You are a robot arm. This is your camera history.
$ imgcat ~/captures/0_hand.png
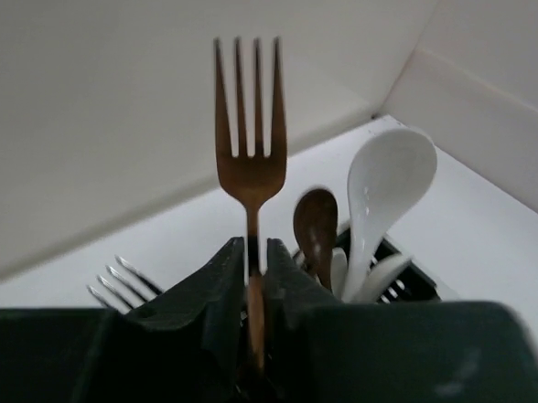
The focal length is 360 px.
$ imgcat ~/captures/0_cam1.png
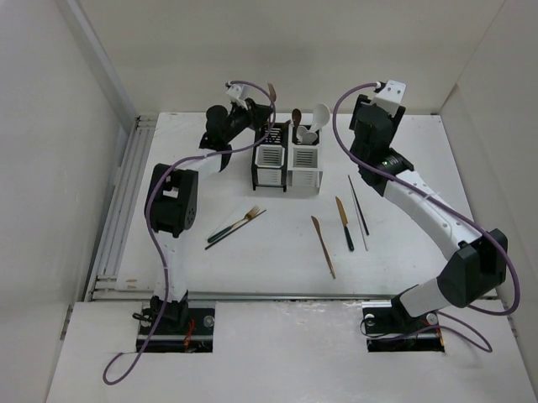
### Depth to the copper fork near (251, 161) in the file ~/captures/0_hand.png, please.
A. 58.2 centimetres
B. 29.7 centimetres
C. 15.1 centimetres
C. 15.1 centimetres

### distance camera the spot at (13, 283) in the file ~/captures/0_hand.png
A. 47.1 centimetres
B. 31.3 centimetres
B. 31.3 centimetres

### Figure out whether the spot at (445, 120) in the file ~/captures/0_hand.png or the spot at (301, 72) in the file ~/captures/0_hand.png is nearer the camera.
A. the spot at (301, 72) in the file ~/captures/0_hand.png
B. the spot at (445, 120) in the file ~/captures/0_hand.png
A. the spot at (301, 72) in the file ~/captures/0_hand.png

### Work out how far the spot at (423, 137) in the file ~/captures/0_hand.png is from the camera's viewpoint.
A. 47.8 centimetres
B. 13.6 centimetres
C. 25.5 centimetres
C. 25.5 centimetres

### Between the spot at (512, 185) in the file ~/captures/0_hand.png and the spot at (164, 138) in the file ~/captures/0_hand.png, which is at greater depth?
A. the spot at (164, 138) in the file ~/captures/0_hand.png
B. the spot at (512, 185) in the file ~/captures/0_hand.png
B. the spot at (512, 185) in the file ~/captures/0_hand.png

